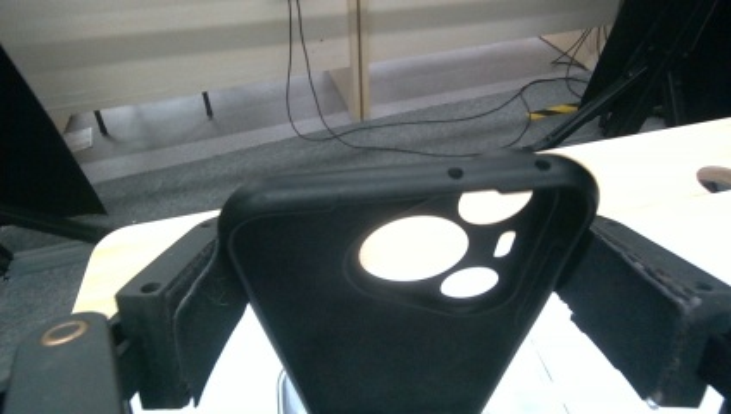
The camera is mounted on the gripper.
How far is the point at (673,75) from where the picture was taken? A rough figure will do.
46 inches

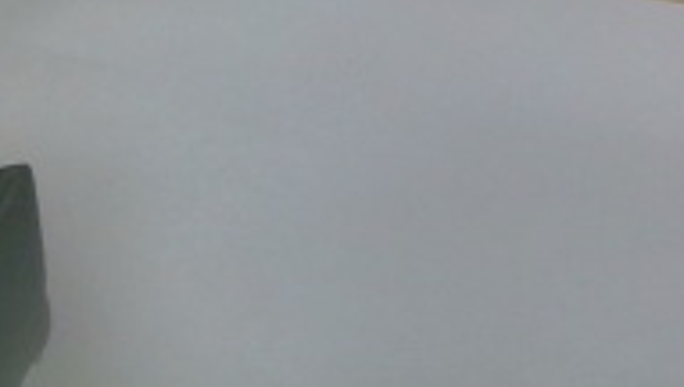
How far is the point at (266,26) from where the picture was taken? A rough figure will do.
15 inches

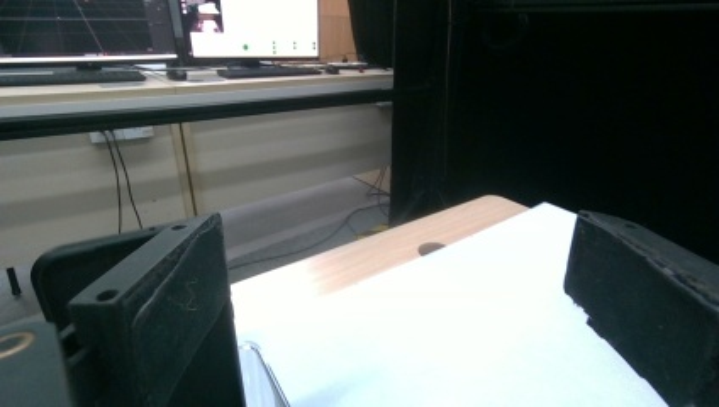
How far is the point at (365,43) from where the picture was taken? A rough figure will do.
82 inches

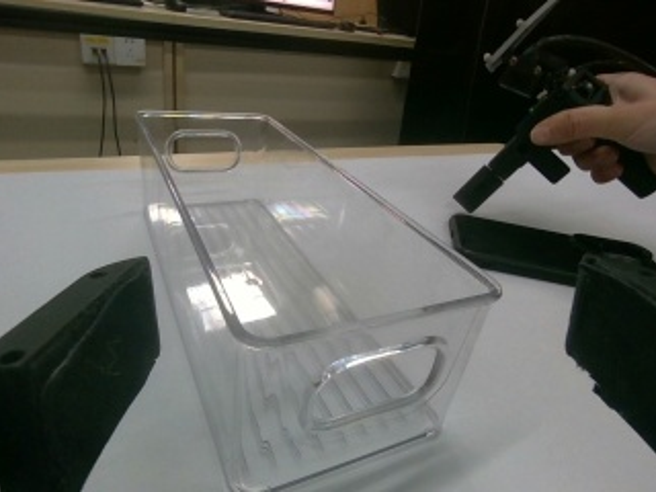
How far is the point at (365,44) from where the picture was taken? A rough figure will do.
51 inches

